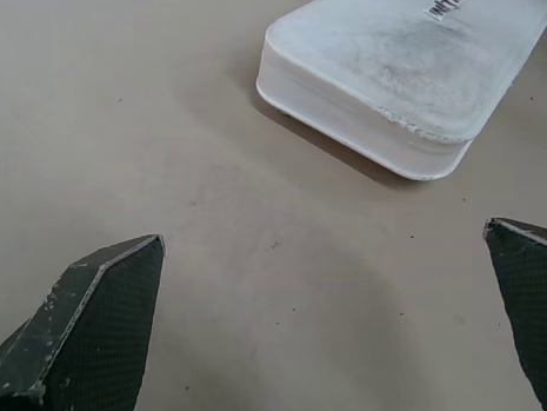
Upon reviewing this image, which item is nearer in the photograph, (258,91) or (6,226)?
(6,226)

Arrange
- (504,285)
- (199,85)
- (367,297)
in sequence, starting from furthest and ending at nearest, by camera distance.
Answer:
(199,85) → (367,297) → (504,285)

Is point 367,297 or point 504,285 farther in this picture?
point 367,297

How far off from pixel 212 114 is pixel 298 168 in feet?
0.127

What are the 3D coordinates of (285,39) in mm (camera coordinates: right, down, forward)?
(4, -58, 164)

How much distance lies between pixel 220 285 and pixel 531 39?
6.94 inches

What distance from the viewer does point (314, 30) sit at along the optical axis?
6.76 inches

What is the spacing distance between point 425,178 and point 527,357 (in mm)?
87

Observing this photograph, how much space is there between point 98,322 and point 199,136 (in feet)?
0.343

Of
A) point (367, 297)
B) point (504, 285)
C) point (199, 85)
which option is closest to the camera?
point (504, 285)

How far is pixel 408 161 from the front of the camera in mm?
157

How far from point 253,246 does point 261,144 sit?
0.046 m

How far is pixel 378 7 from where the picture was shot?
0.635 feet

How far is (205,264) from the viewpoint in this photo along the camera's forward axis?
0.432 feet

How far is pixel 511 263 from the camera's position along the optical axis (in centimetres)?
9.0

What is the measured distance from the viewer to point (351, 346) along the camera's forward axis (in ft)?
0.403

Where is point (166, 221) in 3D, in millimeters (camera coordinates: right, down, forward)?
(-32, 5, 138)

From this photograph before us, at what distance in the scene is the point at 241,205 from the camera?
0.148m

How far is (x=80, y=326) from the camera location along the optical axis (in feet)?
0.211

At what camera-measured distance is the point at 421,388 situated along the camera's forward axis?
0.117m

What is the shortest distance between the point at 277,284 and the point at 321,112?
2.61 inches

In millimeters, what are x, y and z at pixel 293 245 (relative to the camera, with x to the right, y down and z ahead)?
(6, 12, 141)
